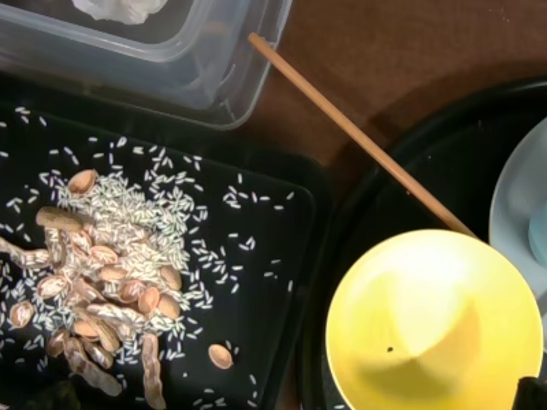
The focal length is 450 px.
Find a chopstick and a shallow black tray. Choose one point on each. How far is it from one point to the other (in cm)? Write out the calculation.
Chopstick: at (395, 170), depth ≈ 26.8 cm
Shallow black tray: at (453, 152), depth ≈ 29.7 cm
Gap in the image plane ≈ 4.8 cm
Depth gap = 29.7 - 26.8 = 2.9 cm
Distance = √(gap in the image plane² + depth gap²) = √(4.8² + 2.9²) = 5.6 cm
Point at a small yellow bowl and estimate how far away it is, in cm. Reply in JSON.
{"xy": [434, 323], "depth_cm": 28.2}
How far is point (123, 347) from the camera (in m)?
0.29
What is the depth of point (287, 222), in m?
0.29
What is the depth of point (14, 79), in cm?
27.8
